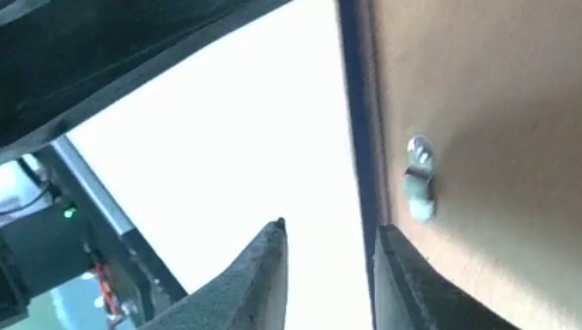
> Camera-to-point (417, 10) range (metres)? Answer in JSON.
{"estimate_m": 0.134}
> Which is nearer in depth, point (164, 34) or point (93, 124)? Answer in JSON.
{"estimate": "point (164, 34)"}
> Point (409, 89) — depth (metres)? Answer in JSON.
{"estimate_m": 0.147}
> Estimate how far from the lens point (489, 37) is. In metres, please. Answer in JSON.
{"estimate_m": 0.122}
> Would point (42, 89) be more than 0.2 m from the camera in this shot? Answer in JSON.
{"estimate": false}
